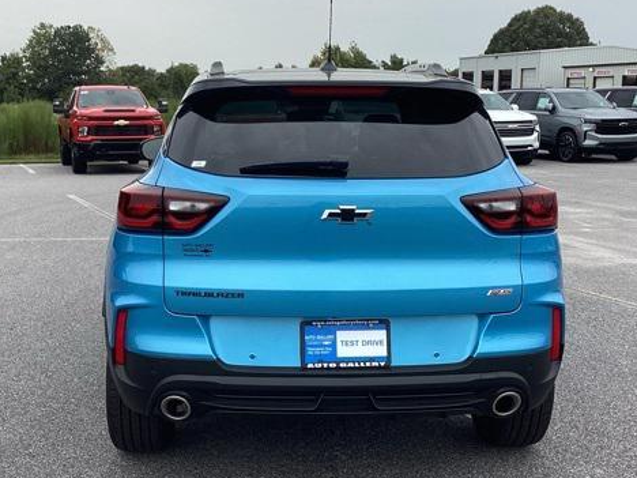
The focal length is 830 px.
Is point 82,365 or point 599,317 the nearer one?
point 82,365

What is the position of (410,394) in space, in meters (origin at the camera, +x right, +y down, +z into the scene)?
(0.35, 0.58, 3.11)

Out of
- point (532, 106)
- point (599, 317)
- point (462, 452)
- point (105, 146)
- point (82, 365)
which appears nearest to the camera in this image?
point (462, 452)

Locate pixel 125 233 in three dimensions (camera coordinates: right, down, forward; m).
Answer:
(-0.75, -0.02, 3.20)

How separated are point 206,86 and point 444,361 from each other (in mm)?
1466

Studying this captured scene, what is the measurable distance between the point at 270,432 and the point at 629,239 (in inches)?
284

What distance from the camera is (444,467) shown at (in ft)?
12.1

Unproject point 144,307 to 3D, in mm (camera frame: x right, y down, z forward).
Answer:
(-657, 258, 3126)

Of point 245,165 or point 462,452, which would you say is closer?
point 245,165

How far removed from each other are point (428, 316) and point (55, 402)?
2334mm

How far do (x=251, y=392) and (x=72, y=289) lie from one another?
4.49 m

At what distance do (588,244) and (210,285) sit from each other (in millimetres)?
7453

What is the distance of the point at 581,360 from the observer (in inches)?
207

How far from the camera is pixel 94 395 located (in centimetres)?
454

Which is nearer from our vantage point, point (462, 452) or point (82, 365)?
point (462, 452)

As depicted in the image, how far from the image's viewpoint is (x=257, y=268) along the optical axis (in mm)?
3073

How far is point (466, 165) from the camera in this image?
10.7ft

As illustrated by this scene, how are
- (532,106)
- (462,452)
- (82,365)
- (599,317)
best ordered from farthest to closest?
(532,106) → (599,317) → (82,365) → (462,452)

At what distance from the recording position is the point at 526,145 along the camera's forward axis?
2109 centimetres

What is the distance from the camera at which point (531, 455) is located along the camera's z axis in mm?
3825

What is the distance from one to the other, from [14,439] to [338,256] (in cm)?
196

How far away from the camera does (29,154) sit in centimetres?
2649

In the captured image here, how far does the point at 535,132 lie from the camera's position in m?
21.3
